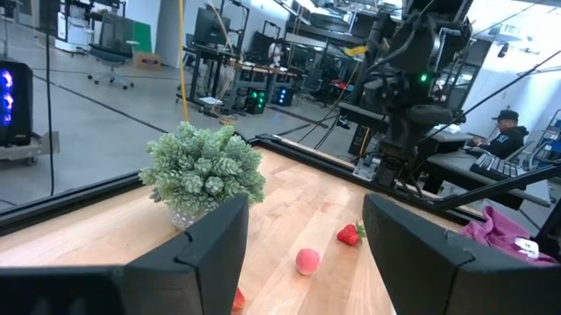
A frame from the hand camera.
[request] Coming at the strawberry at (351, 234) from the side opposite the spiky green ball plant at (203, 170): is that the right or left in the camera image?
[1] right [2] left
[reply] 1
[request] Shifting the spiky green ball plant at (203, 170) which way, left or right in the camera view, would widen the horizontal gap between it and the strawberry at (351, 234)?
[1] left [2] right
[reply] 1
